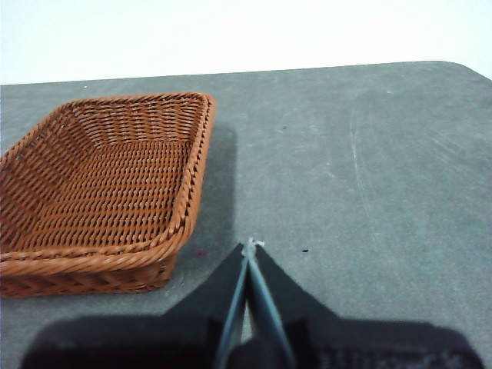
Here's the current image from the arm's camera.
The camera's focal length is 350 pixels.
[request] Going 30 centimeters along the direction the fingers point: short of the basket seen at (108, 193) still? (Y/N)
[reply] N
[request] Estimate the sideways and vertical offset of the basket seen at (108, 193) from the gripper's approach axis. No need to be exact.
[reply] Left by 15 centimeters and down by 7 centimeters
